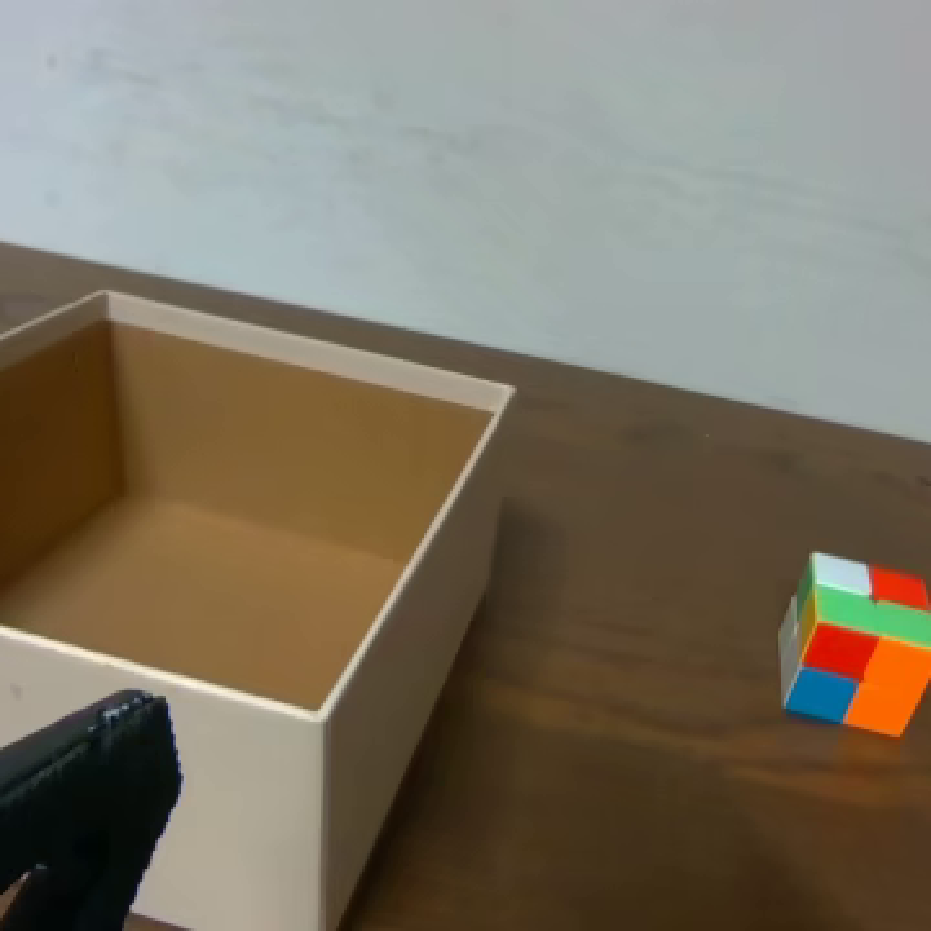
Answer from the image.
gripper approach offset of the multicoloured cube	19.8 cm
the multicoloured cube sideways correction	right: 11.5 cm
